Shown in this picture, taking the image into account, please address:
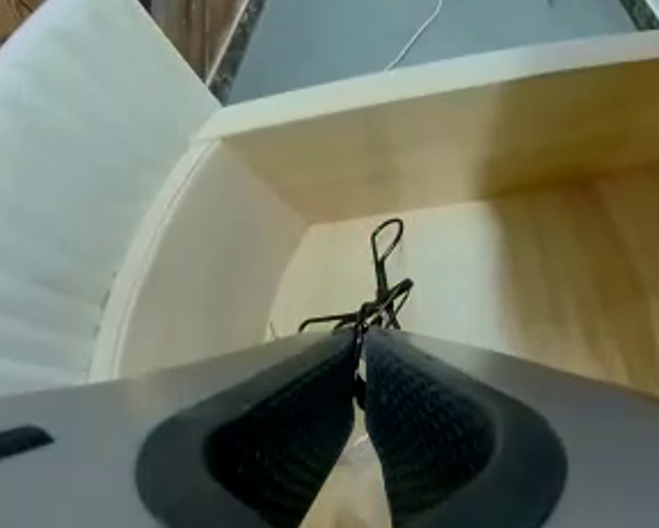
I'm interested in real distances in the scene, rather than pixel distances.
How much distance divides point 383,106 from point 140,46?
0.091 m

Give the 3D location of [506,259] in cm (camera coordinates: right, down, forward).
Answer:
(10.1, 0.1, 18.5)

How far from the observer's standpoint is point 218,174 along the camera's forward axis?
139 millimetres

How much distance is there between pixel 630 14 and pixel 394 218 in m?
1.264

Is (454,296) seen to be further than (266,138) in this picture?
Yes

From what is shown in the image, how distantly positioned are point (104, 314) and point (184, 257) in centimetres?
3.7

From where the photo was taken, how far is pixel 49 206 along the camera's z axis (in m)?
0.093

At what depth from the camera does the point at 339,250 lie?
212 millimetres

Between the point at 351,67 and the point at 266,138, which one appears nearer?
the point at 266,138

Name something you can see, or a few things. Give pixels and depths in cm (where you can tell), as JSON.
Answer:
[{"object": "thin black looped cord", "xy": [380, 286]}, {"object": "open wooden drawer", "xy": [504, 115], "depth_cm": 12.0}]

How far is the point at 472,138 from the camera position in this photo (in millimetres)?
136

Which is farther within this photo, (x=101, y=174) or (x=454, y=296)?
(x=454, y=296)

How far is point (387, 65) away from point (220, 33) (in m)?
0.572

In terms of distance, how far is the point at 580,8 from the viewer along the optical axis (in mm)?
745

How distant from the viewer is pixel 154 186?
4.90 inches

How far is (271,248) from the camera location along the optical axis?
0.629 feet

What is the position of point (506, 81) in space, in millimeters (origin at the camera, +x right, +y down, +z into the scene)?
(65, -64, 103)

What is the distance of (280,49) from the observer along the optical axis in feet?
3.439
